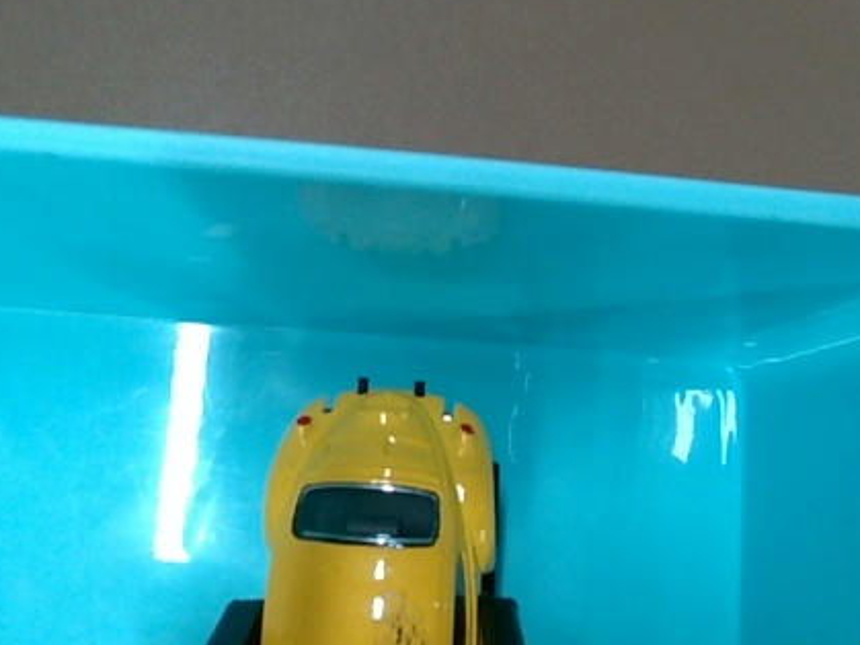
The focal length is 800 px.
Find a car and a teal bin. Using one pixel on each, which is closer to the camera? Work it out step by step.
Car: at (378, 508), depth: about 14.4 cm
Teal bin: at (774, 413), depth: about 18.7 cm
Comparison: 14.4 < 18.7
Answer: car
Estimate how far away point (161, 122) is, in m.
0.20
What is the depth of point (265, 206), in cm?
11.1
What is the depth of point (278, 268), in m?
0.14
